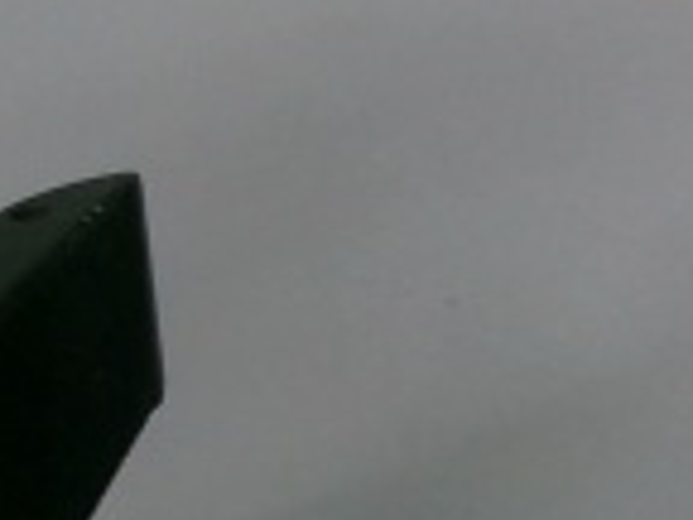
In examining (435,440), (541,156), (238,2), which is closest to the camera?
(435,440)

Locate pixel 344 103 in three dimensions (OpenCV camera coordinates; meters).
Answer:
(0.000, -0.027, 0.180)

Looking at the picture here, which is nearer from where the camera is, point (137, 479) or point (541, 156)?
point (137, 479)

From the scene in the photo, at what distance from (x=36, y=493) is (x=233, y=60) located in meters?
0.12

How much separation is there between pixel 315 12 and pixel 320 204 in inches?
1.68

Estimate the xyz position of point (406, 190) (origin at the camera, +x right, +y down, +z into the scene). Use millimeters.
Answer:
(10, -12, 170)

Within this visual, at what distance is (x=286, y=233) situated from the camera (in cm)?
16.7

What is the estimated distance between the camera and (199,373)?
15.6 centimetres

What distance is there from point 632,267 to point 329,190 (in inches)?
1.97

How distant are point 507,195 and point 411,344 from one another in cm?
3.1

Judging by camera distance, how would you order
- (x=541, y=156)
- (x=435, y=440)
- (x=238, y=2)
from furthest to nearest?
(x=238, y=2) → (x=541, y=156) → (x=435, y=440)

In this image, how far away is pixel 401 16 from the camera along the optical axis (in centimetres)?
19.0

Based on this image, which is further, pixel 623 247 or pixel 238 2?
pixel 238 2

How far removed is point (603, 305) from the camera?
0.16 m

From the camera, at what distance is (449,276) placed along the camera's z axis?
0.16 meters

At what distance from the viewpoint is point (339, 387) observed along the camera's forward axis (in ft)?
0.50

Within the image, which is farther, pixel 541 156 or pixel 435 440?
pixel 541 156

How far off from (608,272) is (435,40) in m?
0.06

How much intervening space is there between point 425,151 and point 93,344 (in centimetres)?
9.5

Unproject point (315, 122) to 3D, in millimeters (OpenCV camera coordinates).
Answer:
(-5, -23, 178)

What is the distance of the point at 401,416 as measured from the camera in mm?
150

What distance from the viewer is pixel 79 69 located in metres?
0.19

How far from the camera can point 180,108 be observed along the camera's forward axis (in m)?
0.18
